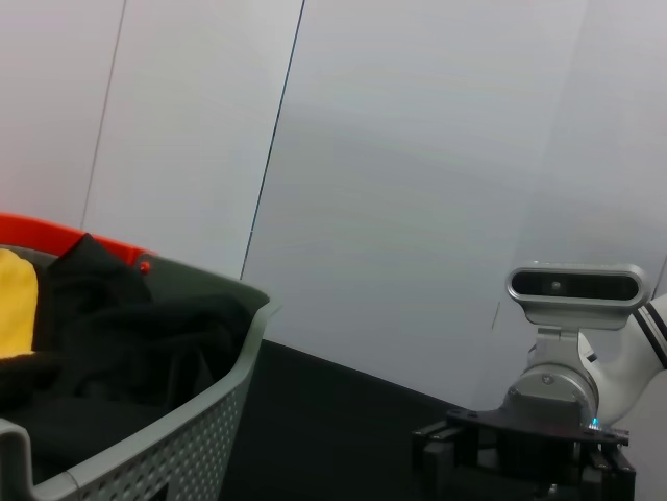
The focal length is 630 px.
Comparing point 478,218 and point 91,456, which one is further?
point 478,218

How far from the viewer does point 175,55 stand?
71.1 cm

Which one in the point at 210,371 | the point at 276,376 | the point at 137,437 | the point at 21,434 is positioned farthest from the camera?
the point at 276,376

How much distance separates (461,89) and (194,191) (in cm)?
37.7

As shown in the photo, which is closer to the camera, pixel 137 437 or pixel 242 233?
pixel 137 437

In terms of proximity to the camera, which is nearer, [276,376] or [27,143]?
[27,143]

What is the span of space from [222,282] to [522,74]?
1.823 feet

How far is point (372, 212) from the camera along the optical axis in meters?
0.88

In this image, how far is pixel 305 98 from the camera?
875 mm

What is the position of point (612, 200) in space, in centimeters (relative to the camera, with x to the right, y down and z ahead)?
(37.5, -6.9, 84.2)

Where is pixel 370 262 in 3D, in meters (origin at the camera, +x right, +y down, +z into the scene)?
(0.062, 0.013, 0.891)

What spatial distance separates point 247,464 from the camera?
1.975 feet

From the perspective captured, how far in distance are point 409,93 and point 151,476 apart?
67.2 centimetres

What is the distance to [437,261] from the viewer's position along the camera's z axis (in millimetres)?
881

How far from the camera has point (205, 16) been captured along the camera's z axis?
0.73m

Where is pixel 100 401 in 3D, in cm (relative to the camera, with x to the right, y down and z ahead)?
(-10.7, 7.0, 30.2)

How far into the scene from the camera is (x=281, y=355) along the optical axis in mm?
923

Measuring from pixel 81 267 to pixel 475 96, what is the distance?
0.59 metres

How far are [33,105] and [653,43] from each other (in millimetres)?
735

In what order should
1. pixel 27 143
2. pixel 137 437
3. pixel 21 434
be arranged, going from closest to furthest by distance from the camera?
1. pixel 21 434
2. pixel 137 437
3. pixel 27 143

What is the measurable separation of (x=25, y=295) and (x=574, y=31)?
2.436ft

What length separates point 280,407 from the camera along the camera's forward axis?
747mm

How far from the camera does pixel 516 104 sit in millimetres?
847
